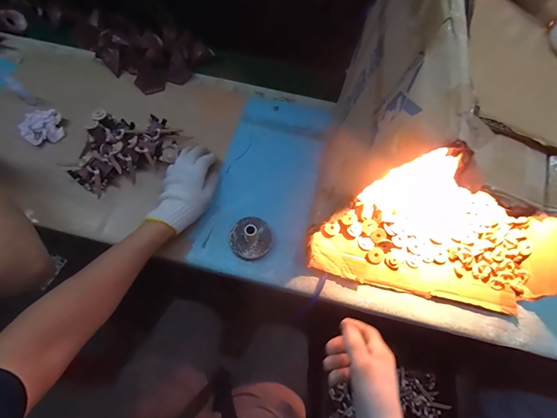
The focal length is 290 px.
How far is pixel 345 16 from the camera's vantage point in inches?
33.51

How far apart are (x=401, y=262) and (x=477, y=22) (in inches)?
14.62

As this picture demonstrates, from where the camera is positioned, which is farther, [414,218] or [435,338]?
[435,338]

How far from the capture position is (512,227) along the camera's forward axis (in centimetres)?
52.6

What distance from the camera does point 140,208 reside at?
0.55 m

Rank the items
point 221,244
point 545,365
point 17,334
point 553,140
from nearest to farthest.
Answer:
point 553,140 → point 17,334 → point 221,244 → point 545,365

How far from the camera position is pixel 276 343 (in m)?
0.69

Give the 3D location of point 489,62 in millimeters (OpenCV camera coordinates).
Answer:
(184, -128, 256)

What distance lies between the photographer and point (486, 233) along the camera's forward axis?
538mm

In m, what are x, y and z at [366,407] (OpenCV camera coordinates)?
(0.113, 0.256, 0.379)

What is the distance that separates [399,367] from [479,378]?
171 mm

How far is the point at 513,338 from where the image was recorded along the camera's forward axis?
0.49 m

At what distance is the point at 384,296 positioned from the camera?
512mm

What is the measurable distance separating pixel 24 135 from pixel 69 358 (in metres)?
0.47

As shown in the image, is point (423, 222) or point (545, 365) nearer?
point (423, 222)

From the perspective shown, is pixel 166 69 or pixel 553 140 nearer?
pixel 553 140

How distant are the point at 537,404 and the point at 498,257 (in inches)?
13.57

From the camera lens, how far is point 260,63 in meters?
0.85

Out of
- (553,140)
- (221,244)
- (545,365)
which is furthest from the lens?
(545,365)

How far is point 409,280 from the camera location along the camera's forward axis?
1.694 feet

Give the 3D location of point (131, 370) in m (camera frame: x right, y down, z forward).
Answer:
(-0.302, 0.332, 0.603)

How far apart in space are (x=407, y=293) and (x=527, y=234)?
23.6 centimetres

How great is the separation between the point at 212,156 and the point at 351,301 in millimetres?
377
